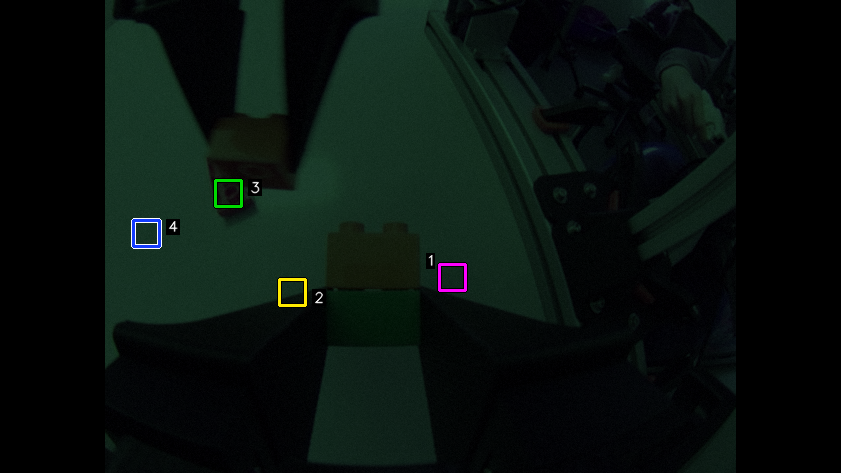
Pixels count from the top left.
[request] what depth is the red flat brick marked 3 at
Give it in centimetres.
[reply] 20.6
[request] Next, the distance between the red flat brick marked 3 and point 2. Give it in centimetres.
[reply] 10.0
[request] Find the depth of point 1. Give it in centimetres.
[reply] 22.8
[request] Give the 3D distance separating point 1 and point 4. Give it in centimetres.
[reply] 27.1
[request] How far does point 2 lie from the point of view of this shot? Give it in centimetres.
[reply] 20.0
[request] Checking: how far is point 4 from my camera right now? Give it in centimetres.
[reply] 18.3
